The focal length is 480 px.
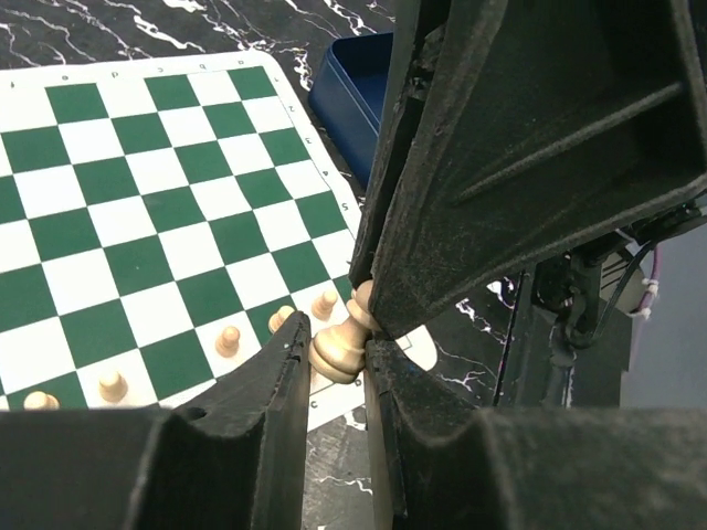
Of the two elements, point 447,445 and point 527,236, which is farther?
point 527,236

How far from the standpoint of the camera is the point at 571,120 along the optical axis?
3.94 inches

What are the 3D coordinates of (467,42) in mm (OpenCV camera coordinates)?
(21, -41, 88)

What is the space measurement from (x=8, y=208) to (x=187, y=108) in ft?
0.515

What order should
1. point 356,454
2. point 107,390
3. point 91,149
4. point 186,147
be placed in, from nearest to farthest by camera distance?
point 107,390 → point 356,454 → point 91,149 → point 186,147

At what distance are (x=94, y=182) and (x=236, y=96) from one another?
150 mm

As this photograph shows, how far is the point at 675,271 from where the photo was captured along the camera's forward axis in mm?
551

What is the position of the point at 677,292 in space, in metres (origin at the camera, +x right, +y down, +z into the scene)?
(0.362, 0.030, 0.535)

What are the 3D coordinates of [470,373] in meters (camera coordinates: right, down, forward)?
(0.094, 0.088, 0.386)

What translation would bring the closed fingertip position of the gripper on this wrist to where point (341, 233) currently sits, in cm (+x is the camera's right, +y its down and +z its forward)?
(-0.5, -4.5, 25.0)

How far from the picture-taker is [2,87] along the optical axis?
346 mm

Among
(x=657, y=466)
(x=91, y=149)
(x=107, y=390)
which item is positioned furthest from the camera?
(x=91, y=149)

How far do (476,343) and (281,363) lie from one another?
327 millimetres

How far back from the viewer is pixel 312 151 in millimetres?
428

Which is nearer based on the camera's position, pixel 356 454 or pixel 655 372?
pixel 356 454

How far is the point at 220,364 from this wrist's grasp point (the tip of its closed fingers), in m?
0.192

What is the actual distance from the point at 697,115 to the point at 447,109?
1.89 inches

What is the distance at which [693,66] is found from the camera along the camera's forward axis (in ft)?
0.287

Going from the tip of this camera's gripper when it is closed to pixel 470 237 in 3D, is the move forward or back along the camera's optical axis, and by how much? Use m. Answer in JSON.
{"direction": "back", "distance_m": 0.039}

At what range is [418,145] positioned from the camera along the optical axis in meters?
0.101

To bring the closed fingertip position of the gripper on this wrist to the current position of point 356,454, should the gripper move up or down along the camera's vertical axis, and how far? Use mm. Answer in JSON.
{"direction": "down", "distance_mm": 110}

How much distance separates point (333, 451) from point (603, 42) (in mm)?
287

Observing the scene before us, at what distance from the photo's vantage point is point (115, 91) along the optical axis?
0.380 m

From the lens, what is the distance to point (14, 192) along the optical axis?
31.5cm

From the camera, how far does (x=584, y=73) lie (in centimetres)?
9.9

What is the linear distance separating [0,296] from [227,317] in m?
0.137

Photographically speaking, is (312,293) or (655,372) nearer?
(312,293)
